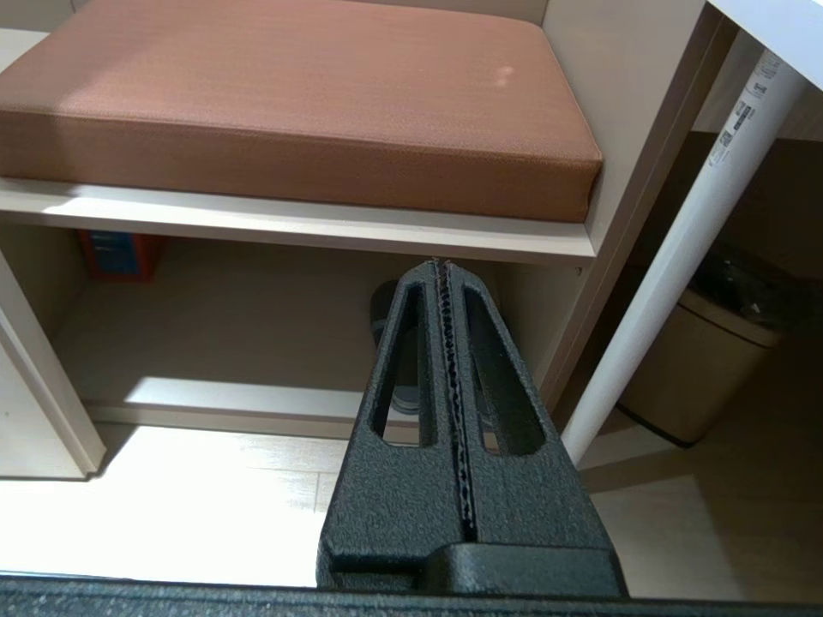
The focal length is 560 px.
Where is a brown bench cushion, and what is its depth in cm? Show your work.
Pixel: (297, 99)
Edges: (0, 75), (584, 121)
Apparent size = √((584 - 0)² + (121 - 75)²) = 586 px
Real size ≈ 66.7 cm
Distance = focal length · real size / apparent size = 560 · 66.7 / 586 = 63.7 cm
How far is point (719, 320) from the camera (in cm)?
78.7
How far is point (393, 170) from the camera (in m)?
0.612
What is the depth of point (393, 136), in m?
0.593
